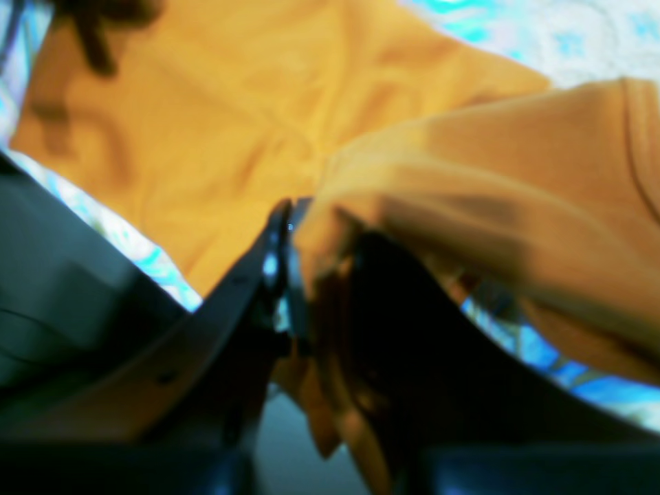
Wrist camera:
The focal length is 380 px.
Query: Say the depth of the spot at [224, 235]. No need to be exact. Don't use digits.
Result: Twenty centimetres.
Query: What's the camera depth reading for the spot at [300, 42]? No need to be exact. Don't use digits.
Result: Eighteen centimetres.
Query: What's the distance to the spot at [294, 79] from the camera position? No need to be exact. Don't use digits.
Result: Nineteen centimetres.
